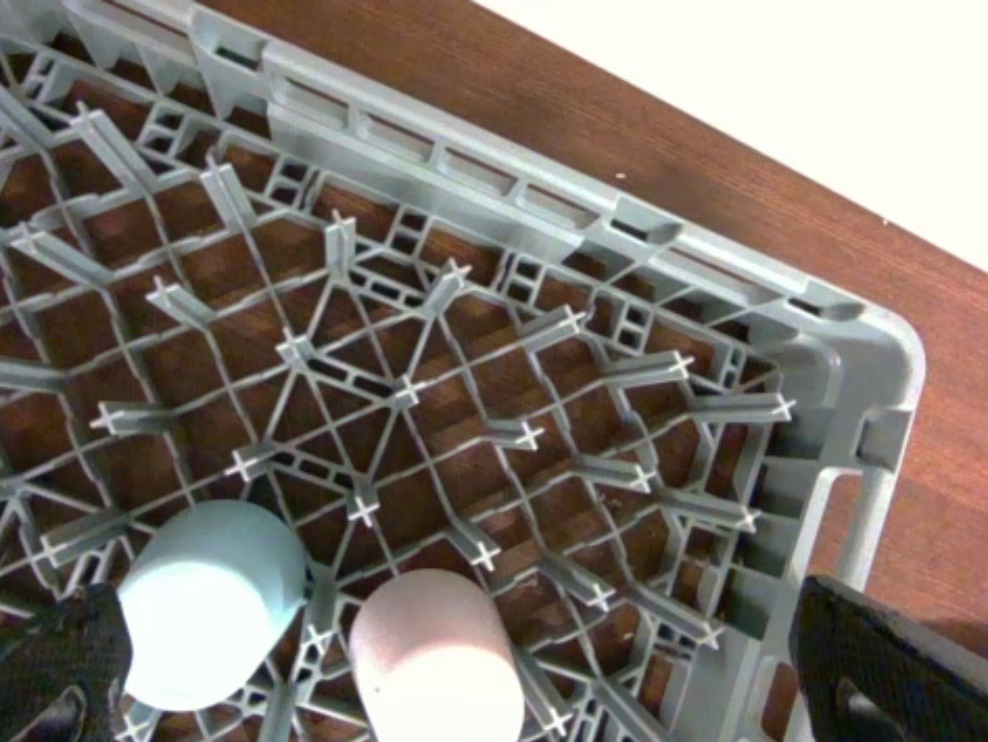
**Where, left or right, would the blue cup at 214,603 be in a left-right mirrored copy of the picture?**
Right

**If the picture were rotated 90 degrees to the left, would the blue cup at 214,603 sit below or above the pink cup at 431,659?**
Below

